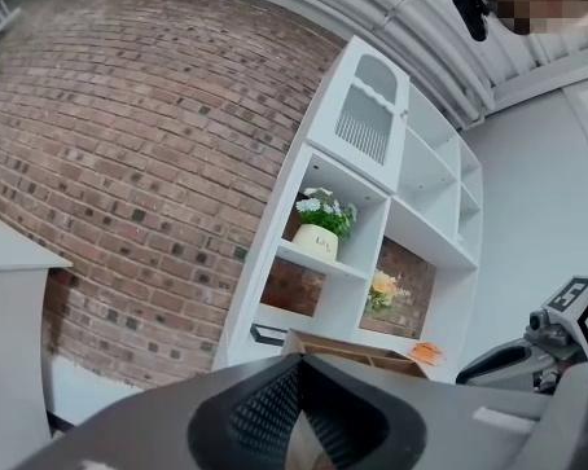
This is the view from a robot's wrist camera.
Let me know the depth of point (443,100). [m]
1.142 m
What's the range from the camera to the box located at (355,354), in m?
0.211 m
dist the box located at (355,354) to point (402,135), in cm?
68.7 cm
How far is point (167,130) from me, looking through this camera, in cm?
63.6 cm
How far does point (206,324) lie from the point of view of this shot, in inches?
24.0 in
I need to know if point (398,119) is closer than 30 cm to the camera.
No
